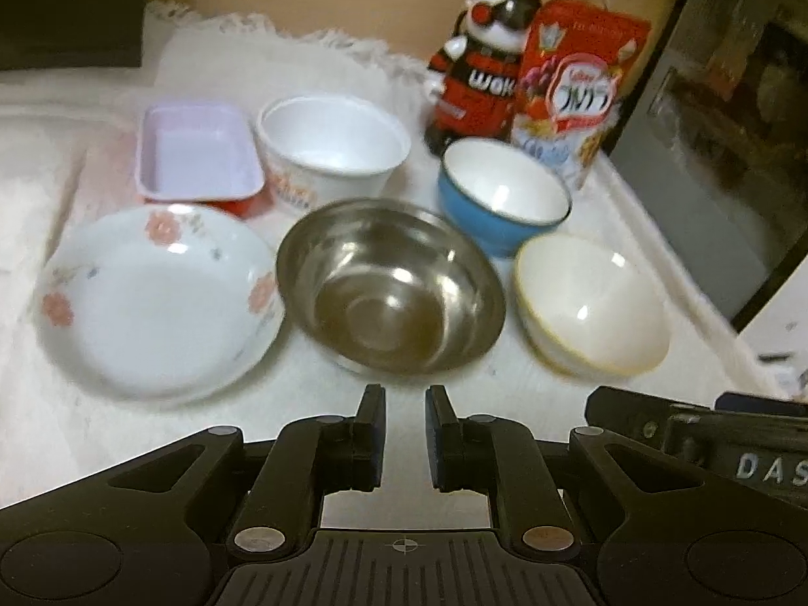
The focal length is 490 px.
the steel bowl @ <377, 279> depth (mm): 430
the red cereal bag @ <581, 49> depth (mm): 526
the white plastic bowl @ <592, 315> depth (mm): 451
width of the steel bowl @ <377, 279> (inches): 7.0
